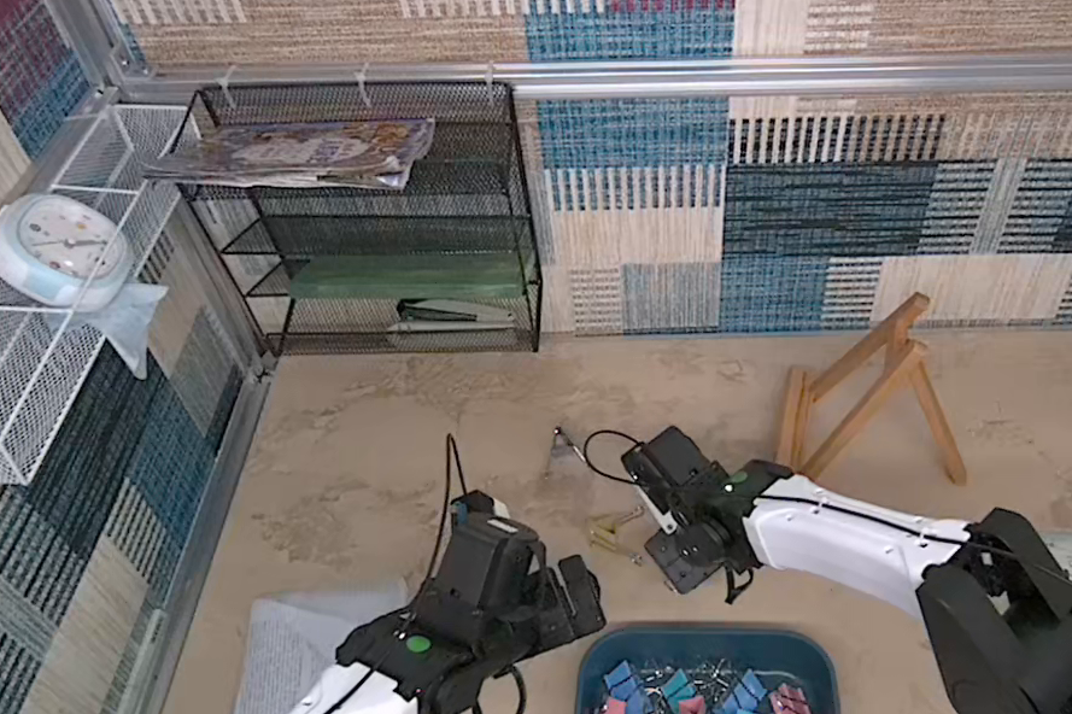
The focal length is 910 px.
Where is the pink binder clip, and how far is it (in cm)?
(790, 701), 88.2 cm
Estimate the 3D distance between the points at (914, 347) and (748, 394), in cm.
31.6
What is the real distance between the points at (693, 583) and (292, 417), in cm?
57.7
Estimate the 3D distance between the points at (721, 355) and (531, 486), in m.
0.319
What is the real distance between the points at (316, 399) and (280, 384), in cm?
6.4
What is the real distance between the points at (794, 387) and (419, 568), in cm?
48.1
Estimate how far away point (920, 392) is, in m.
0.963
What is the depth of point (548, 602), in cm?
75.6
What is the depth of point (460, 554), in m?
0.644
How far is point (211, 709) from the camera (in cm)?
91.7
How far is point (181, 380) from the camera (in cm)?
109.1
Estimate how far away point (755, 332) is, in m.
1.266
